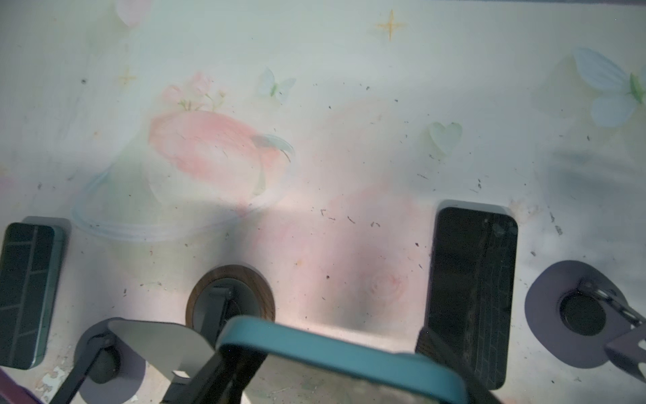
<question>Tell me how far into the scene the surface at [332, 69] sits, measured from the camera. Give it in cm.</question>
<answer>about 26.2 cm</answer>
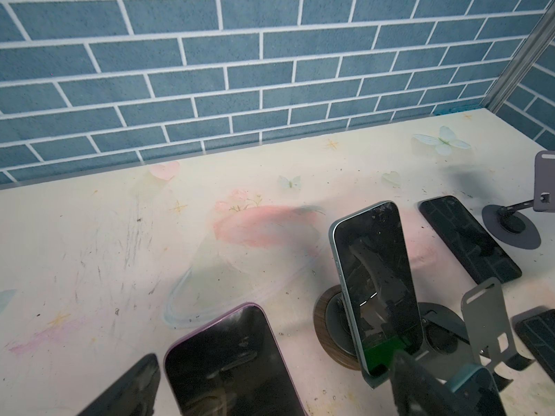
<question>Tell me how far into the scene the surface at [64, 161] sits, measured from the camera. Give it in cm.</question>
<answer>about 43.3 cm</answer>
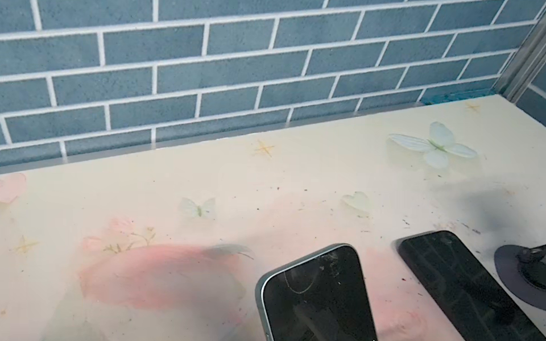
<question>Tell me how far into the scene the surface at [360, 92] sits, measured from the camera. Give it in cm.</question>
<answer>about 67.9 cm</answer>
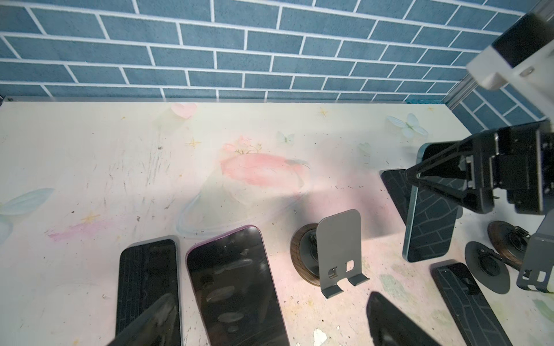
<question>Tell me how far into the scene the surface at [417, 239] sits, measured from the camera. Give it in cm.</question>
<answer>about 24.6 cm</answer>
